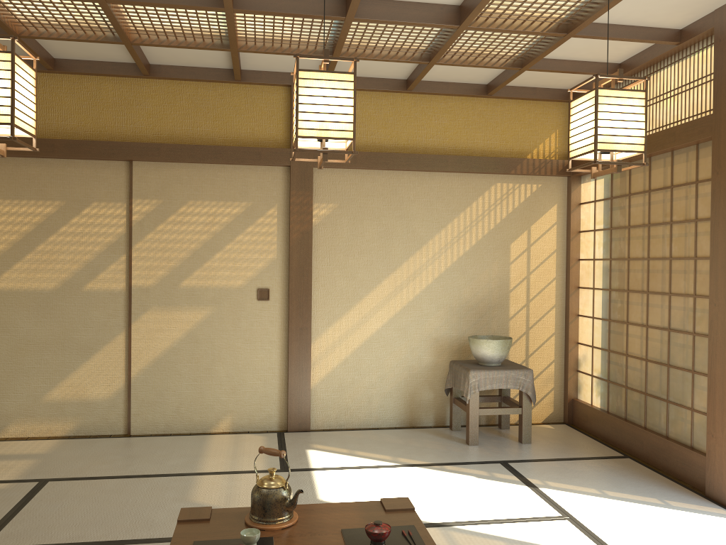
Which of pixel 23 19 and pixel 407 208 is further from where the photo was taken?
pixel 407 208

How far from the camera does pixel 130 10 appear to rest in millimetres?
3971

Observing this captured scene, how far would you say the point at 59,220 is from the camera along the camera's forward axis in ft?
16.6

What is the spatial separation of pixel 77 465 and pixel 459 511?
2.61 m

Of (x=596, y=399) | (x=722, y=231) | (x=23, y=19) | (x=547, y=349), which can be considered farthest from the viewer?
(x=547, y=349)

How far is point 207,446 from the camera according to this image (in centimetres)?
480

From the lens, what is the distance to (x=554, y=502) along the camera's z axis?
12.3 feet

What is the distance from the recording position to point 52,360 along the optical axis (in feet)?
16.6

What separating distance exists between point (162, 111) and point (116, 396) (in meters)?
2.36

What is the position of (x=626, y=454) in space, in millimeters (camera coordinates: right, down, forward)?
(1995, 1377, 4762)

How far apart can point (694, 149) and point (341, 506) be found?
3255 millimetres

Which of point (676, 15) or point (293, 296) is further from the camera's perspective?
point (293, 296)

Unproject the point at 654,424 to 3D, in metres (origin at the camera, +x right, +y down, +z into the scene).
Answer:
(2.11, 1.10, 4.55)

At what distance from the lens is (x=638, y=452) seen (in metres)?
4.67

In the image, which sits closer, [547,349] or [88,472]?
[88,472]

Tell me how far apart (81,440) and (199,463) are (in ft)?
3.93

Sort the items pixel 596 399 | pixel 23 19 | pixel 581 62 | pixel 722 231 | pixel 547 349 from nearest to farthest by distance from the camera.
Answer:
pixel 722 231 < pixel 23 19 < pixel 581 62 < pixel 596 399 < pixel 547 349

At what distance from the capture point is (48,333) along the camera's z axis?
5.05 metres

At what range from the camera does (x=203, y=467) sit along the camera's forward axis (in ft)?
14.2

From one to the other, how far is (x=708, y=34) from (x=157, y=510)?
4430mm

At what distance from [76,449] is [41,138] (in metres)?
2.44

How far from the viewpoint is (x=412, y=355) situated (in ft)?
18.0

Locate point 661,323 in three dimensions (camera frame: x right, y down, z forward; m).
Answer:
(2.13, 0.37, 4.49)
